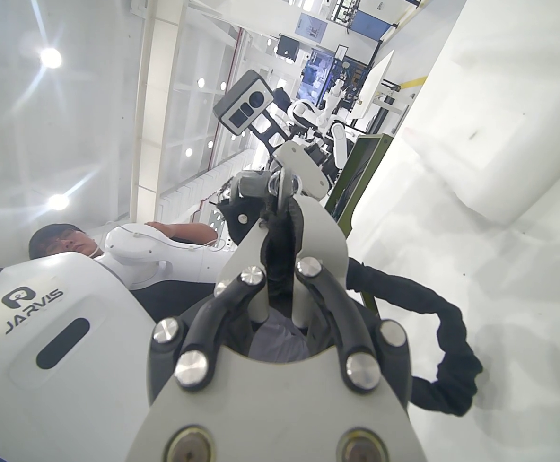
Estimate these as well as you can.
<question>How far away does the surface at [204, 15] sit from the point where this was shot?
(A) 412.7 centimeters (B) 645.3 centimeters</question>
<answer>(A)</answer>
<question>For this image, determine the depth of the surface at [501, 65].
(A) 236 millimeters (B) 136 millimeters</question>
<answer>(A)</answer>
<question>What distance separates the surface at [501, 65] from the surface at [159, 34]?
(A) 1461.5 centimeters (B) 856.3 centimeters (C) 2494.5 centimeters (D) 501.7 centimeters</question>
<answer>(D)</answer>
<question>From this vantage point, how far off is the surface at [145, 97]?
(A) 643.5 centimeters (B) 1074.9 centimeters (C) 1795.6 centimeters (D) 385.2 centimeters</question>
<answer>(D)</answer>
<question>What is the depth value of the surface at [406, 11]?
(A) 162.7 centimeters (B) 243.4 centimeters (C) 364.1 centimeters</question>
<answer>(C)</answer>
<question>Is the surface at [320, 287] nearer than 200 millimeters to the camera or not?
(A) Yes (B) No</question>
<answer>(A)</answer>
